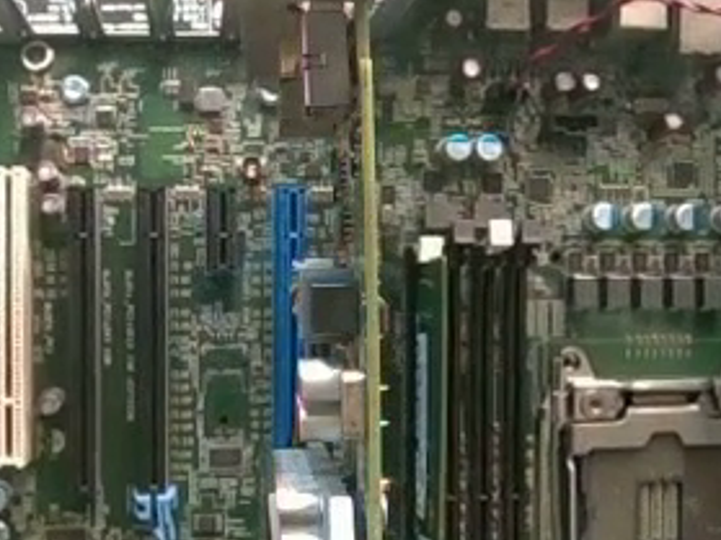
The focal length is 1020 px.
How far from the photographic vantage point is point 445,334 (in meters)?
0.282

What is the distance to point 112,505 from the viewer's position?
29.8 centimetres

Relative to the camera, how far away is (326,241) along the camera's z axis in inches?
12.18

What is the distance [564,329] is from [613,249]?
0.096ft

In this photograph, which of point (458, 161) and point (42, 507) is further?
point (458, 161)

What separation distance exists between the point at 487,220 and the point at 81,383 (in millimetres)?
132

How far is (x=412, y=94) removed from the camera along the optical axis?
31.5 centimetres

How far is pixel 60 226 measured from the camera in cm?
29.6

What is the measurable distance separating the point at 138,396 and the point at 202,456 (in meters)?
0.026

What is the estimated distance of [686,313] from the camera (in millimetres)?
328

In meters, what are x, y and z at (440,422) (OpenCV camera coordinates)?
(0.022, 0.043, 0.290)

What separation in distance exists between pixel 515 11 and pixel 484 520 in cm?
15.2

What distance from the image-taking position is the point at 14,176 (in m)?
0.283

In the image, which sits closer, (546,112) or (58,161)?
(58,161)

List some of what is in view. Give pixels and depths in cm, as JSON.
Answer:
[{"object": "motherboard", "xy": [210, 339], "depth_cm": 30.4}, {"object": "empty CPU socket", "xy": [657, 494], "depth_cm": 32.3}]

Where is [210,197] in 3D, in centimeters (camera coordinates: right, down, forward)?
(-4.5, -2.1, 30.0)

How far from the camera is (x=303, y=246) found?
303mm
